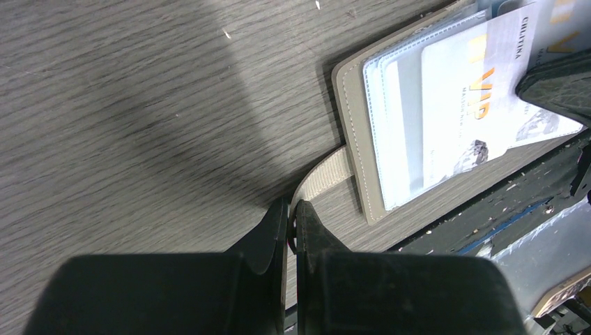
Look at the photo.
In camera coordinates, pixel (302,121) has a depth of 5.1 inches.
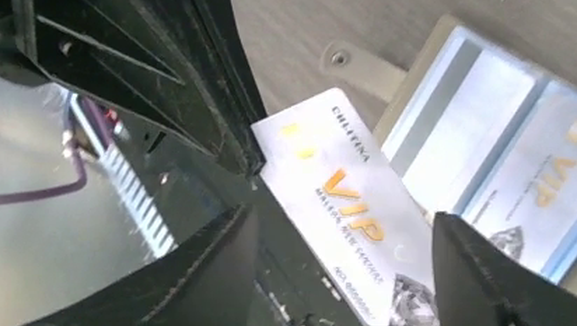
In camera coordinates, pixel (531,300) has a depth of 3.3 inches.
